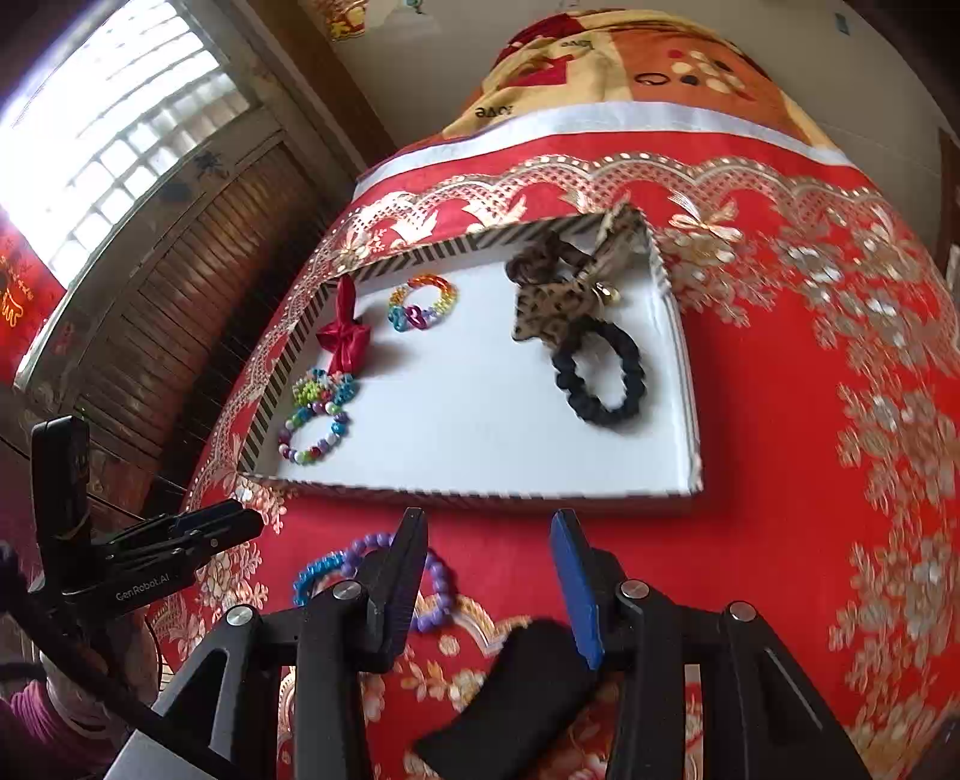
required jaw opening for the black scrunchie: 6 cm
